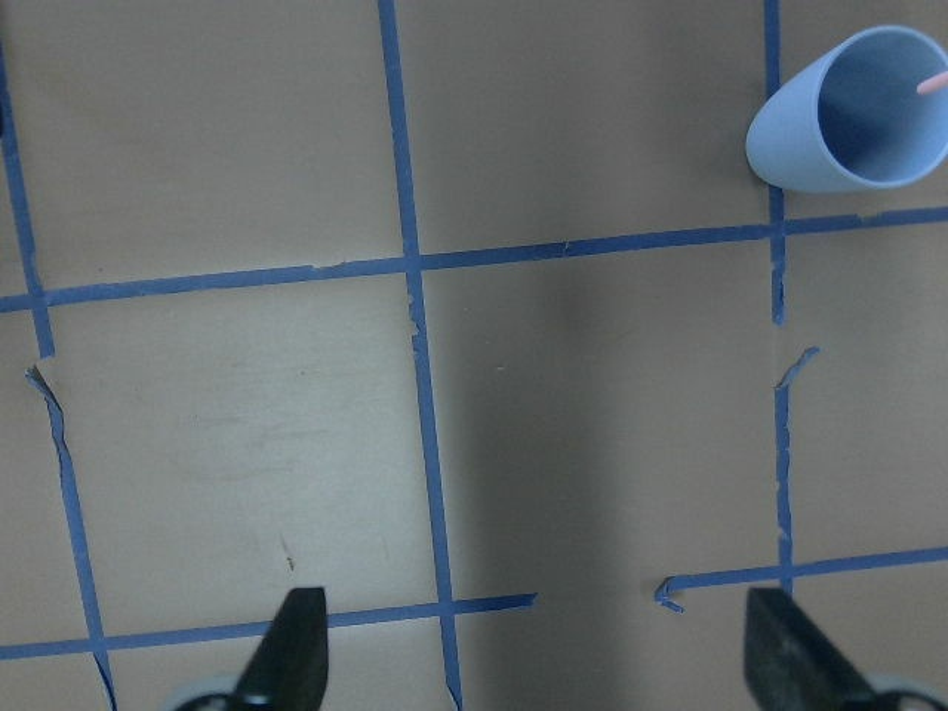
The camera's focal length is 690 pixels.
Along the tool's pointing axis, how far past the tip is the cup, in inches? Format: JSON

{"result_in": 10.8}

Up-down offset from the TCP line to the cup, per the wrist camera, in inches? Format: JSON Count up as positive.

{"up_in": 6.7}

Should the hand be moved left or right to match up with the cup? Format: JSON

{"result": "right"}

